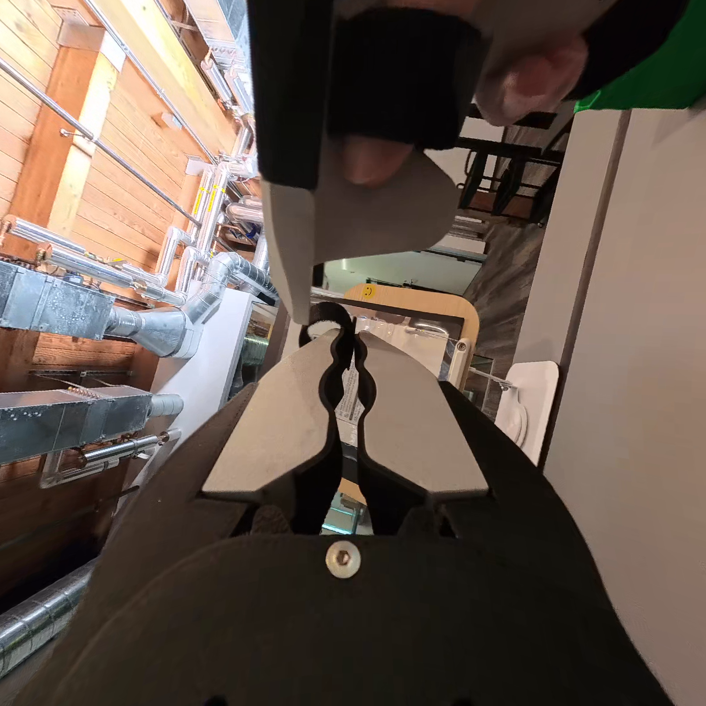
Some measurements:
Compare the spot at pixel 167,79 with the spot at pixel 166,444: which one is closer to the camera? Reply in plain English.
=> The spot at pixel 167,79 is in front.
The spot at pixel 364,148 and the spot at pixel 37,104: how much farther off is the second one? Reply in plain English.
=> Something like 1.78 m.
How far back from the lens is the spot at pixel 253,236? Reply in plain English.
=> 3.78 m.
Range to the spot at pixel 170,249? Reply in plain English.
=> The depth is 2.64 m.
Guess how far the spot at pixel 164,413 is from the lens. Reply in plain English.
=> I'd say 2.70 m.
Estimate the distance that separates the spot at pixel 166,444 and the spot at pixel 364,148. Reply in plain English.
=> Roughly 3.50 m in a straight line.
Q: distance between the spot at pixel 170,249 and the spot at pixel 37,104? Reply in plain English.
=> My estimate is 1.07 m.
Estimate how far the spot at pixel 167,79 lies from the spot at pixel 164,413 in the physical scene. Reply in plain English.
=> The distance is about 2.61 m.
